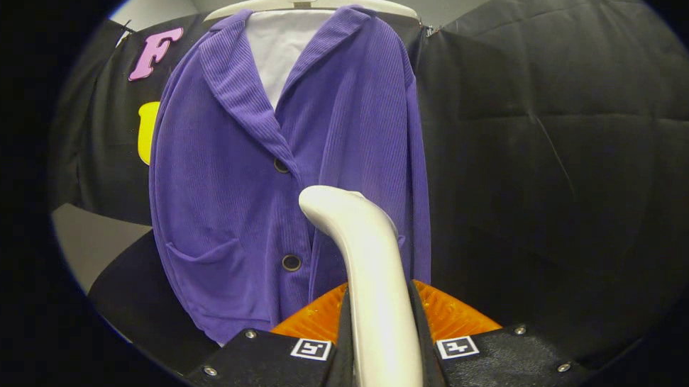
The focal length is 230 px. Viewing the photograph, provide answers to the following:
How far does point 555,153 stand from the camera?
1.167 ft

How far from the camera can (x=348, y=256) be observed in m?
0.132

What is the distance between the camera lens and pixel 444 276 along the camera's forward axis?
732 millimetres

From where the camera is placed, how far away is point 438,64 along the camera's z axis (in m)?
0.767

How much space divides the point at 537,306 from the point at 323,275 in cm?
57.7

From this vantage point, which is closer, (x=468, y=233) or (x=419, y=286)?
(x=419, y=286)

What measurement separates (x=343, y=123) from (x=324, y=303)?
199mm

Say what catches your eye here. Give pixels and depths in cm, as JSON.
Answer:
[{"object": "white inner garment", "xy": [280, 52], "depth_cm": 24.2}, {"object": "white curved-neck garment steamer", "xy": [362, 237], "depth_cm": 13.6}, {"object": "purple ribbed button-front jacket", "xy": [234, 201], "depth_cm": 25.5}]

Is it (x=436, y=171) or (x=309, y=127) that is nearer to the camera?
(x=309, y=127)

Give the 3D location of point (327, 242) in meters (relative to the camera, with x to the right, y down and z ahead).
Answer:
(-0.019, 0.059, 0.240)

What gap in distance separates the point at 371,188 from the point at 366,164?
32 millimetres

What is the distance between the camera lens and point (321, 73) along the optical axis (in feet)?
0.768

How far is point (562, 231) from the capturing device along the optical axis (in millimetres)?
343

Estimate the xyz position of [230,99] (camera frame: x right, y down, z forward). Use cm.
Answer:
(-13.1, -11.5, 21.7)

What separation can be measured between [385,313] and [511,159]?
593 millimetres

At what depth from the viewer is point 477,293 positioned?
1.882 feet

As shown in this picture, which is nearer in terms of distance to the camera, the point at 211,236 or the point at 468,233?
the point at 211,236

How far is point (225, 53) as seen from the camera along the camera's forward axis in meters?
0.210
